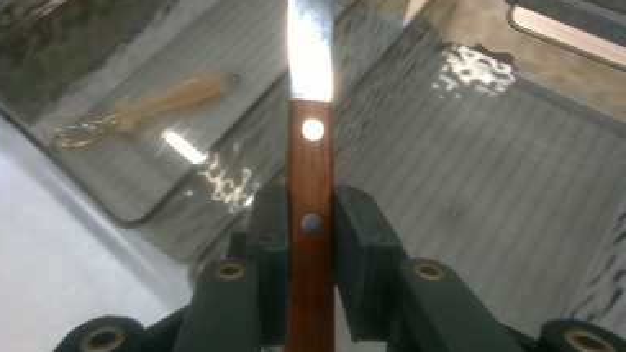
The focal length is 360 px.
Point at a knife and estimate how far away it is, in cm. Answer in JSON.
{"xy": [308, 349], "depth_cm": 8.3}
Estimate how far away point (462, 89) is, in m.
0.26
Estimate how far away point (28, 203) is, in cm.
24.4
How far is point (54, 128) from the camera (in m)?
0.27
